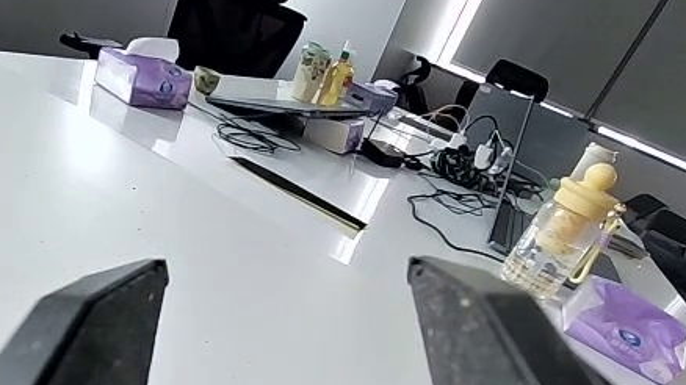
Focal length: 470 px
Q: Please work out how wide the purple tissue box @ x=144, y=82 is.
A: Roughly 0.076 m
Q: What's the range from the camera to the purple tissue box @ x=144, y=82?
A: Roughly 0.727 m
